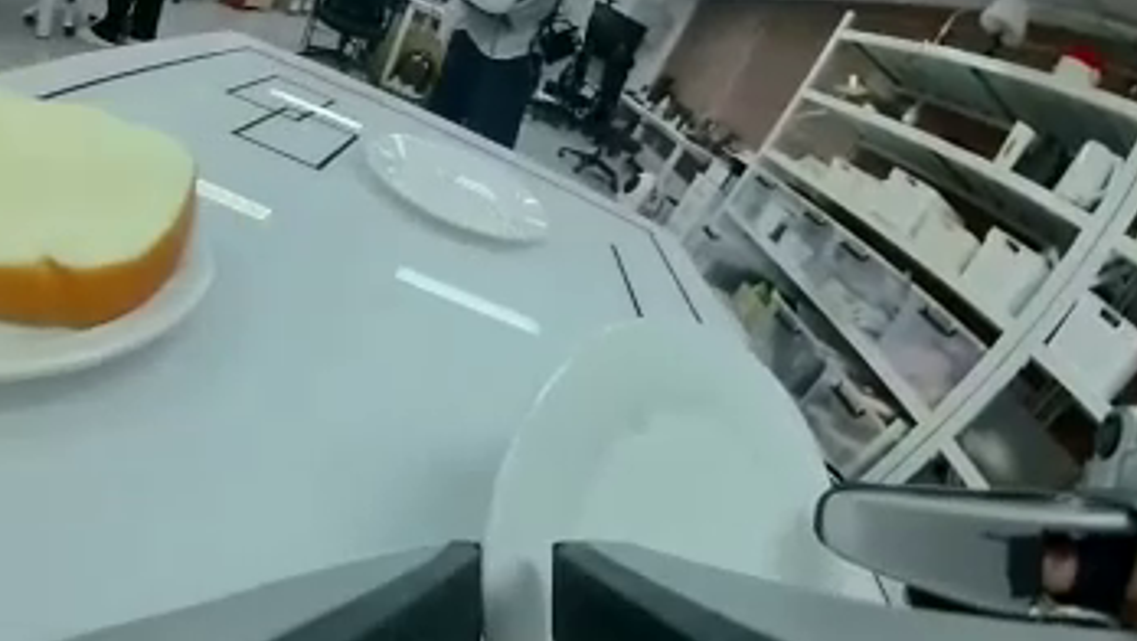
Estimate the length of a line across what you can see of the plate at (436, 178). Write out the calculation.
Actual size ≈ 15.7 cm
Opposite edges: (366, 147), (546, 225)
Size in pixels = √((546 - 366)² + (225 - 147)²) = 196 px
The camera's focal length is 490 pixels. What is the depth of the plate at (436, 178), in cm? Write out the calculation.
Depth = focal length × actual size / size in pixels = 490 × 15.7 / 196 = 39.2 cm
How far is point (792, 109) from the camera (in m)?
2.710
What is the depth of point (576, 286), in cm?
34.7
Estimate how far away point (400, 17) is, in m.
3.513
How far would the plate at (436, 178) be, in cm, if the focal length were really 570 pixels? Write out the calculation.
Depth = focal length × actual size / size in pixels = 570 × 15.7 / 196 = 45.7 cm
